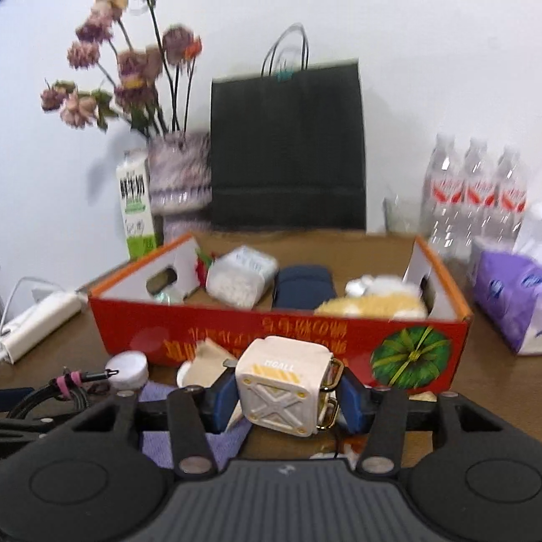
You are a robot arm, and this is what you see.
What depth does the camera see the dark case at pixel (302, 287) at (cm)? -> 33 centimetres
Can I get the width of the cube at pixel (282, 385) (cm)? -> 3 centimetres
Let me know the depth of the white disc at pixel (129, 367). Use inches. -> 9 inches
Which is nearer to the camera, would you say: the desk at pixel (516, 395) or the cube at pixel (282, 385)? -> the cube
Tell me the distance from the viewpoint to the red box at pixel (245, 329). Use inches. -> 9 inches
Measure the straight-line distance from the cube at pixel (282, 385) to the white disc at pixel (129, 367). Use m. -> 0.19 metres
